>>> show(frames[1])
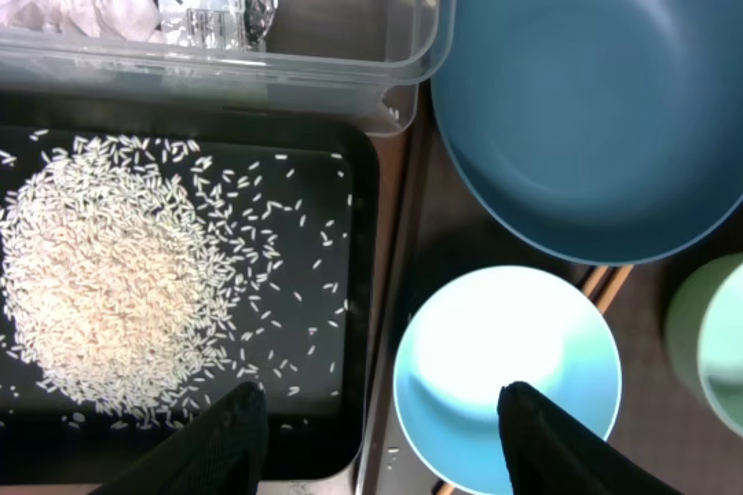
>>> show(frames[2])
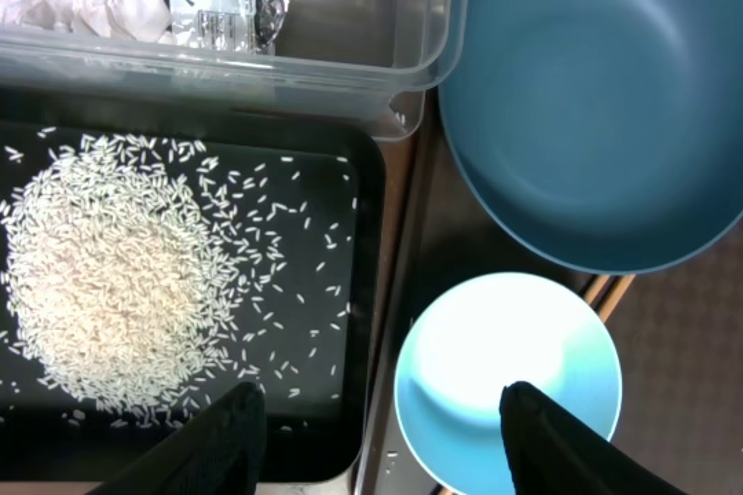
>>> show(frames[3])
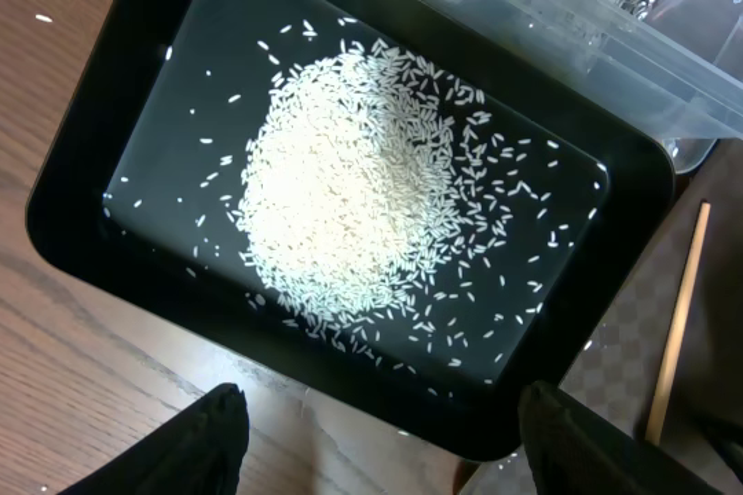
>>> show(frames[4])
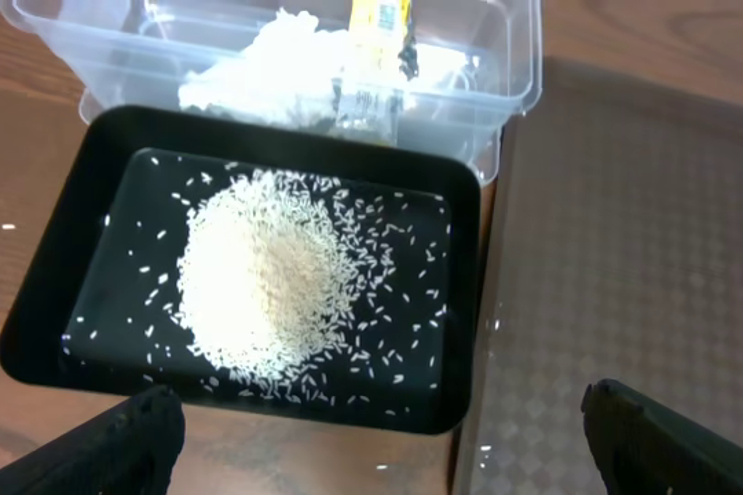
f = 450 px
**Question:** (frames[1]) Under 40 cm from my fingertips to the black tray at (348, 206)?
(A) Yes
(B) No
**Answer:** A

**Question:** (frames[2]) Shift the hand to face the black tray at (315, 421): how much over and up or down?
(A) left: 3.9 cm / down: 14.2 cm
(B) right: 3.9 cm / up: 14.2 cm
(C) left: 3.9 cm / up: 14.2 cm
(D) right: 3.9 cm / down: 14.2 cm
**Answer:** A

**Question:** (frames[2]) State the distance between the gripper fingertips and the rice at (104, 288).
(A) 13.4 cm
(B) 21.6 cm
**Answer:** B

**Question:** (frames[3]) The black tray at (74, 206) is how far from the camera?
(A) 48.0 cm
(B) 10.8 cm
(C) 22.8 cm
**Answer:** C

